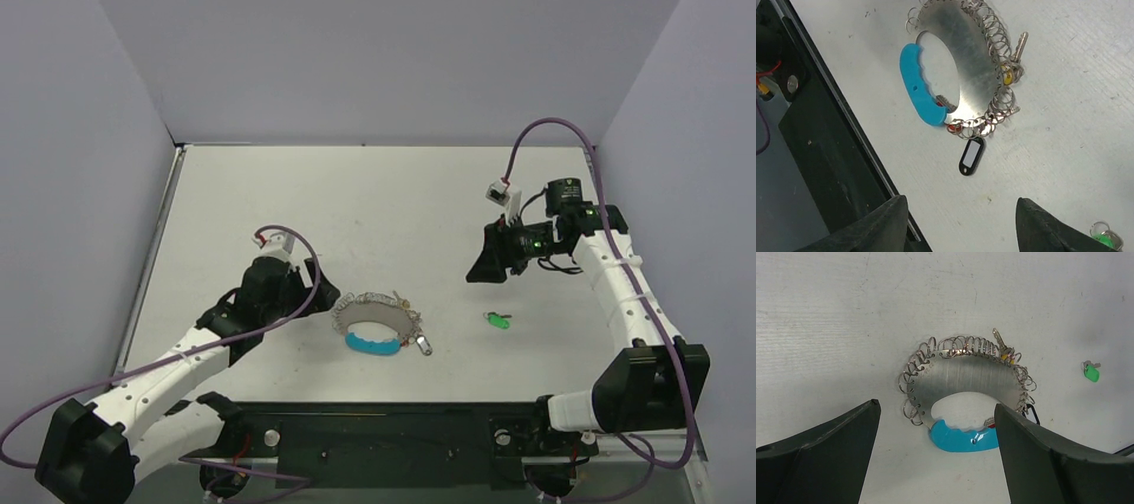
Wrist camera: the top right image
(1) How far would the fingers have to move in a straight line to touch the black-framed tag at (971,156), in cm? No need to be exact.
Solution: 21 cm, roughly.
